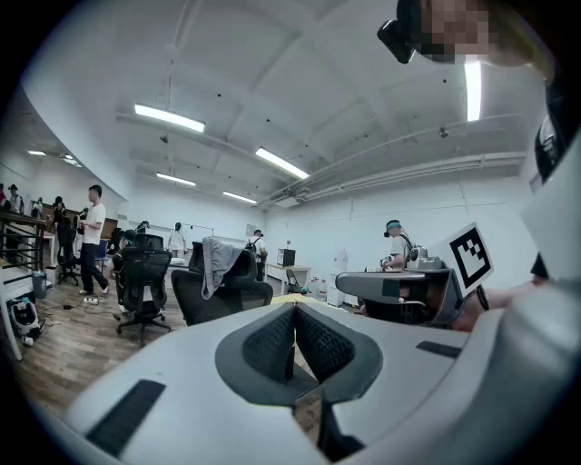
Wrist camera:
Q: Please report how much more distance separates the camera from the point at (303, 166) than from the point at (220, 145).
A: approximately 0.88 m
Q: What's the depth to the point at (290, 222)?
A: approximately 4.94 m
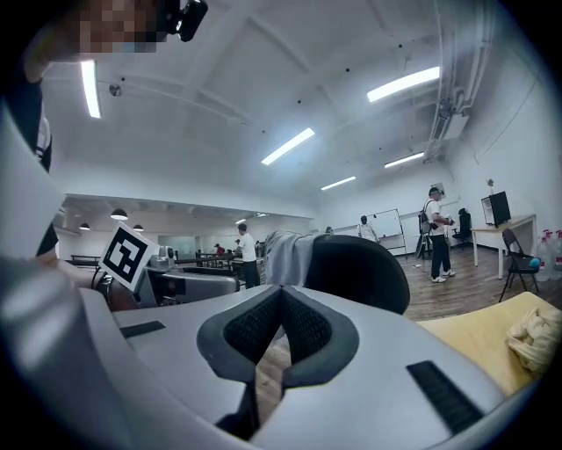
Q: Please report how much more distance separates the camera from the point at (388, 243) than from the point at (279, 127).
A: approximately 1.30 m
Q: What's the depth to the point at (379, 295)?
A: approximately 0.17 m
